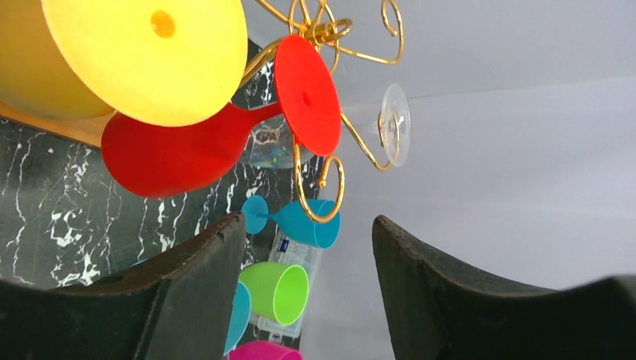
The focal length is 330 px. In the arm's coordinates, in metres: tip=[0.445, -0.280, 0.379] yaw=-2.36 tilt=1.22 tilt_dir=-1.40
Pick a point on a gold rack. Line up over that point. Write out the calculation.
Gold rack: pixel (323, 34)
Where the gripper would land: (25, 199)
Offset right in the picture ~ 0.057 m
Offset up in the picture ~ 0.114 m
Picture right, in the arm's axes = (cos(yaw), sin(yaw)) = (cos(-2.36), sin(-2.36)) = (-0.710, -0.704)
Picture up, in the arm's axes = (-sin(yaw), cos(yaw)) = (0.704, -0.710)
Move = offset right * picture right + offset up * picture up = 0.057 * (-0.710, -0.704) + 0.114 * (0.704, -0.710) = (0.040, -0.121) m
Goal = tip + move = (0.445, -0.280) + (0.040, -0.121) = (0.485, -0.401) m
Distance to move = sqrt(0.040**2 + (-0.121)**2) = 0.127 m
Lined up before moving (within 0.02 m)? 0.127 >= 0.02, so no
